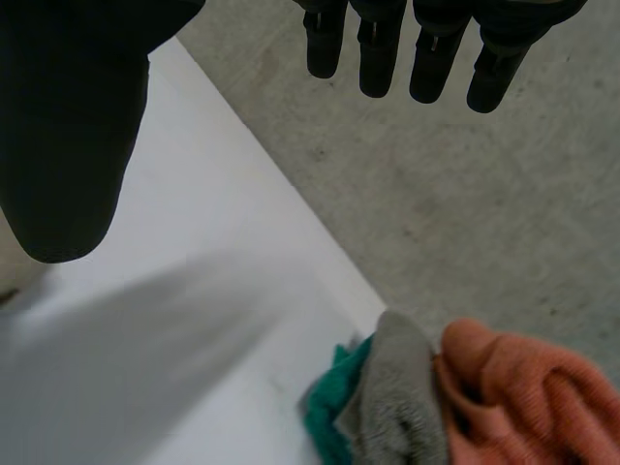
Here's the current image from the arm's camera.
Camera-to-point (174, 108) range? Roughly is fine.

0.49 metres.

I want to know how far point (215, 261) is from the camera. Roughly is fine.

0.35 metres.

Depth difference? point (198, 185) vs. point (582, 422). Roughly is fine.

0.22 metres.

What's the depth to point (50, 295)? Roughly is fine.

0.21 metres.

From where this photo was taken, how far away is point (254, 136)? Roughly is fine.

0.70 metres.

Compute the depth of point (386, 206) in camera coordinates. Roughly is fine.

0.64 metres.

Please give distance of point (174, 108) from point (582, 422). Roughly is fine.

0.50 metres.

